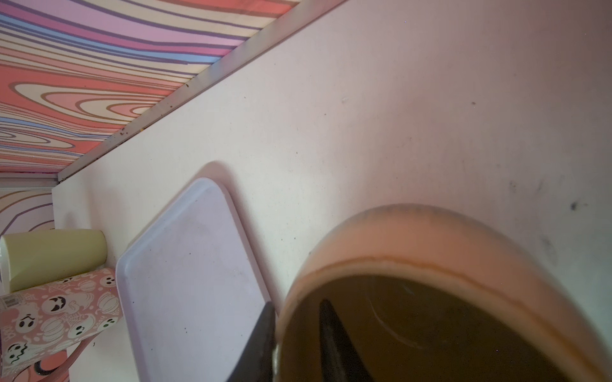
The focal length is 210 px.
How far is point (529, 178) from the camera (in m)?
0.104
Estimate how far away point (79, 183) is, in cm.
43.2
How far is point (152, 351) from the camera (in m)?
0.294
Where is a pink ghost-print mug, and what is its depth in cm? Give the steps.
Pixel: (52, 314)
Endpoints: (45, 284), (64, 348)
Size in pixels = √((64 − 45)² + (348 − 284)²) = 67 px
Real size ≈ 8.4 cm
Distance = focal length × real size ÷ size in pixels = 210 × 8.4 ÷ 67 = 26.3 cm
